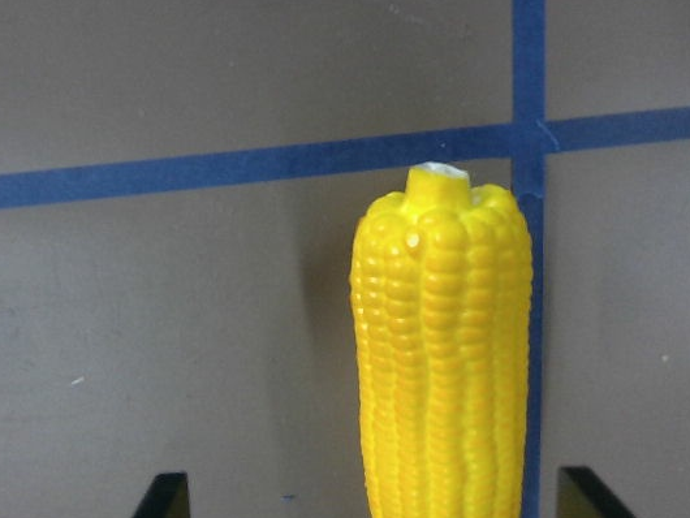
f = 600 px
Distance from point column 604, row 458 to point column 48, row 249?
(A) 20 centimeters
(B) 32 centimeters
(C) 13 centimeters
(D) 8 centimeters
A
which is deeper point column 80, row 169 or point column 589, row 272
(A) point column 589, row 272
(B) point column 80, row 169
A
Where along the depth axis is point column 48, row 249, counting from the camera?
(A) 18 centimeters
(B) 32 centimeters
A
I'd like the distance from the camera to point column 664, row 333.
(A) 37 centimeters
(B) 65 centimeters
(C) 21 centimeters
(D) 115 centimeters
C
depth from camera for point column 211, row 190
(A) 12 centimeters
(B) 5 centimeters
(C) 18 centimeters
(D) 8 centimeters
C
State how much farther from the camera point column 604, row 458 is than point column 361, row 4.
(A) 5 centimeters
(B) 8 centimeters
A
